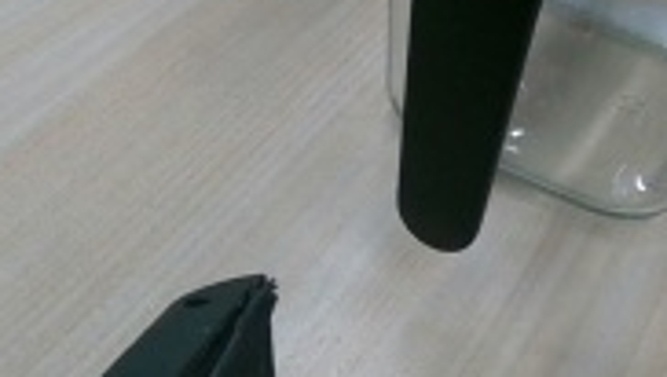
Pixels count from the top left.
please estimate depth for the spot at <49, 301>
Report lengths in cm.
15.9 cm
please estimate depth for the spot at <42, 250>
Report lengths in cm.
16.8 cm
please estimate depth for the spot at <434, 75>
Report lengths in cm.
11.8 cm
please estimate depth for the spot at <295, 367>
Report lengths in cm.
14.7 cm
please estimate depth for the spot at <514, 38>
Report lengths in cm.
10.8 cm
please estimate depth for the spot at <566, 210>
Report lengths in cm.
16.8 cm
